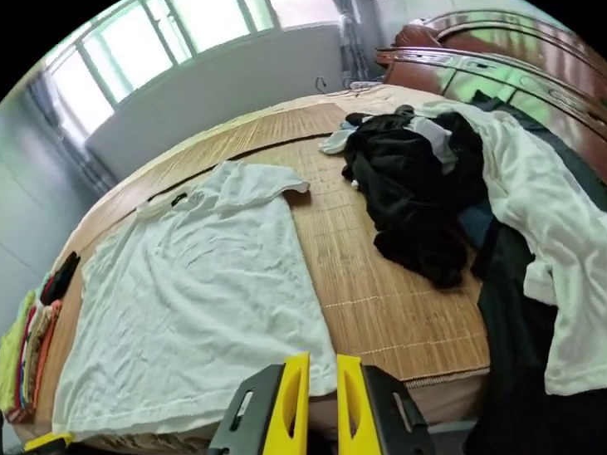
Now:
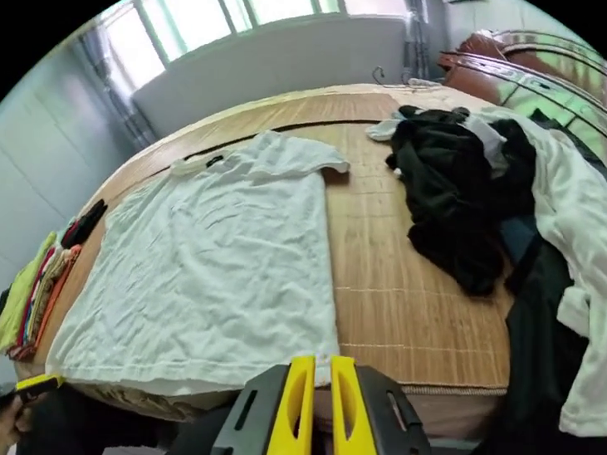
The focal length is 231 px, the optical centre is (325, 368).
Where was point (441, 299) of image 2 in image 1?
[415, 298]
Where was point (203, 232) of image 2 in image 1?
[184, 271]
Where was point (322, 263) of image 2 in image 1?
[304, 283]
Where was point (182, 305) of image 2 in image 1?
[179, 343]
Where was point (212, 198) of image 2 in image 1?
[185, 237]
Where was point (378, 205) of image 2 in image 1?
[342, 219]
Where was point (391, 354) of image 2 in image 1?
[378, 358]
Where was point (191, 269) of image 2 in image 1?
[180, 308]
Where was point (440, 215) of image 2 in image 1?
[401, 221]
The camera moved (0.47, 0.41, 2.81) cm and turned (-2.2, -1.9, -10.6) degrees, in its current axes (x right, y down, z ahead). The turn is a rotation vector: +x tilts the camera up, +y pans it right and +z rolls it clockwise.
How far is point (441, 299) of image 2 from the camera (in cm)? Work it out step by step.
Same point in image 1: (415, 298)
Lens distortion: too large to triangulate
Depth by eye ≈ 26.9 cm
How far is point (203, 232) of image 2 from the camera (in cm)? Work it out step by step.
Same point in image 1: (184, 271)
Lens distortion: too large to triangulate
Depth by eye ≈ 36.4 cm
